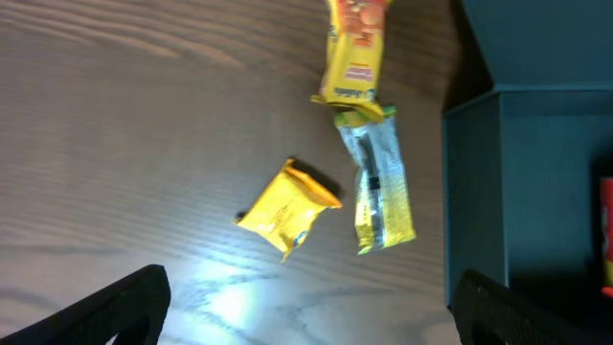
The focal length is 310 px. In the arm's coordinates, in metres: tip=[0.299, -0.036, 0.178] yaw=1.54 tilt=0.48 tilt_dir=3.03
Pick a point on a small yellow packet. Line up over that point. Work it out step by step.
Small yellow packet: pixel (294, 199)
Going straight down, the gripper lands at: (299, 217)
Gap right in the image ≈ -0.004 m
Gap up in the image ≈ 0.015 m
Image right, in the arm's axes = (cos(yaw), sin(yaw)) = (cos(1.54), sin(1.54)) = (0.031, 1.000)
Image up, in the arm's axes = (-sin(yaw), cos(yaw)) = (-1.000, 0.031)
Move = gap right * image right + gap up * image up = -0.004 * (0.031, 1.000) + 0.015 * (-1.000, 0.031) = (-0.015, -0.004) m
New position = tip + move = (0.299, -0.036) + (-0.015, -0.004) = (0.284, -0.040) m
Length of the move = sqrt((-0.015)^2 + (-0.004)^2) = 0.016 m
Lined up before the move (within 0.02 m)? 0.016 < 0.02, so yes
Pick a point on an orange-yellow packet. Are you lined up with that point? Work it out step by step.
Orange-yellow packet: pixel (348, 90)
Going straight down, the gripper lands at: (299, 217)
Gap right in the image ≈ 0.039 m
Gap up in the image ≈ 0.105 m
Image right, in the arm's axes = (cos(yaw), sin(yaw)) = (cos(1.54), sin(1.54)) = (0.031, 1.000)
Image up, in the arm's axes = (-sin(yaw), cos(yaw)) = (-1.000, 0.031)
Move = gap right * image right + gap up * image up = 0.039 * (0.031, 1.000) + 0.105 * (-1.000, 0.031) = (-0.104, 0.042) m
New position = tip + move = (0.299, -0.036) + (-0.104, 0.042) = (0.195, 0.006) m
Length of the move = sqrt((-0.104)^2 + 0.042^2) = 0.112 m
Lined up (within 0.02 m)? 0.112 >= 0.02, so no
